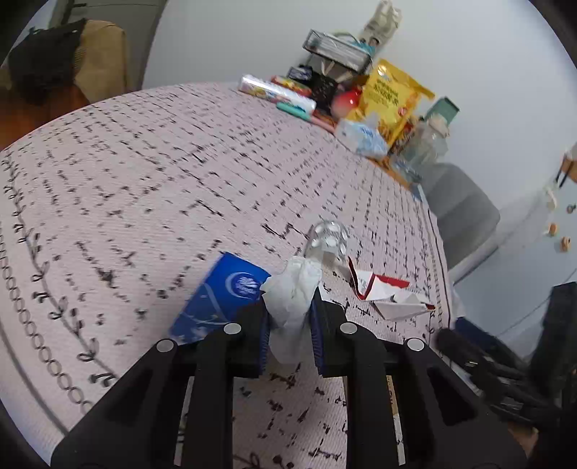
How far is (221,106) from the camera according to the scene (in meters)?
0.36

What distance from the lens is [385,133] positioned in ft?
2.02

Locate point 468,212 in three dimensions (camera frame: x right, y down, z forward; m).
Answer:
(0.701, -0.074, 0.650)

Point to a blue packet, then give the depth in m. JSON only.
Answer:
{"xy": [220, 296], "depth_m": 0.124}

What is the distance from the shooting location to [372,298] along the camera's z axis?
0.20m

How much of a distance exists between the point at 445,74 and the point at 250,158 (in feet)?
3.20

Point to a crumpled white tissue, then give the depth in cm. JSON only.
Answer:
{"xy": [294, 289], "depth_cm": 10.6}

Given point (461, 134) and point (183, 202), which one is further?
point (461, 134)

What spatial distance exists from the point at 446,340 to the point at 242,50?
133.9cm

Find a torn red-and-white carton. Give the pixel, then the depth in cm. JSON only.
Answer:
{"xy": [386, 292], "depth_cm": 21.0}

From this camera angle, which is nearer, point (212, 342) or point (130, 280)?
point (212, 342)

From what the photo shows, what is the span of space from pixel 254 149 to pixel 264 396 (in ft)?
0.95

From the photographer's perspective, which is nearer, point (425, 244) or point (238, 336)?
point (238, 336)

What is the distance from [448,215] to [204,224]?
36.54 inches

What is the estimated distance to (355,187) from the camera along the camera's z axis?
0.36 m

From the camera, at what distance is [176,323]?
0.10m

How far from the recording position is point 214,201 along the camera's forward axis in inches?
7.89

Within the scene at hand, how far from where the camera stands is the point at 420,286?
10.25 inches

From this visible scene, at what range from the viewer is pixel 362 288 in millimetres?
207

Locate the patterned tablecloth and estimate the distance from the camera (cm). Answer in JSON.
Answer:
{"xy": [144, 180], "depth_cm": 17.6}

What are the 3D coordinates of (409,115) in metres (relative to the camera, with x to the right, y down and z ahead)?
(0.388, -0.370, 0.565)
